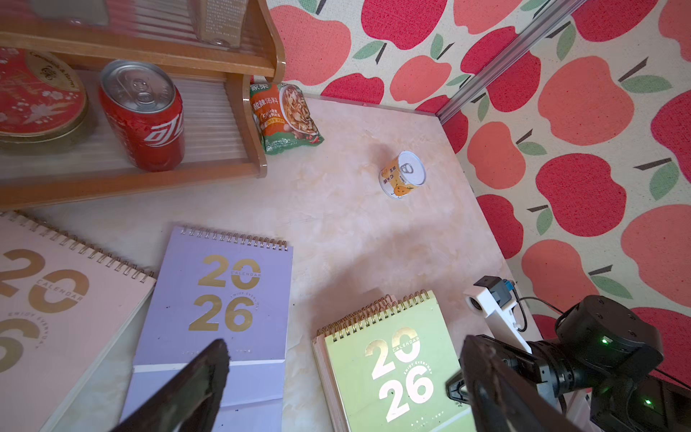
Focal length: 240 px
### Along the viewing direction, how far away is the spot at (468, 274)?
542 millimetres

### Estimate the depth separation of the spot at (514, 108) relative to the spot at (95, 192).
398 millimetres

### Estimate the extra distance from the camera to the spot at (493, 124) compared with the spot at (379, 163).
159 millimetres

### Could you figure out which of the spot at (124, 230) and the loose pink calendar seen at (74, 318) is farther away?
the spot at (124, 230)

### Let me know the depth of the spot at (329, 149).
476 millimetres

